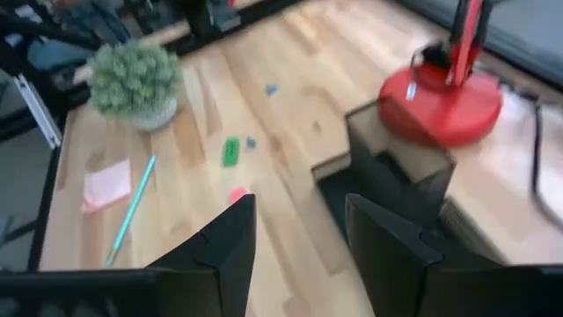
Input: If the image were wrongly displayed as its mirror image, which way would one look from the small white sticker @ (411, 91) to find the pencil @ (126, 224), right or left?
Output: Right.
Input: If objects are stored in an array ordered by image column, with index 0 at the left, which gets the last index: the small white sticker @ (411, 91) or the pencil @ (126, 224)?
Output: The small white sticker.
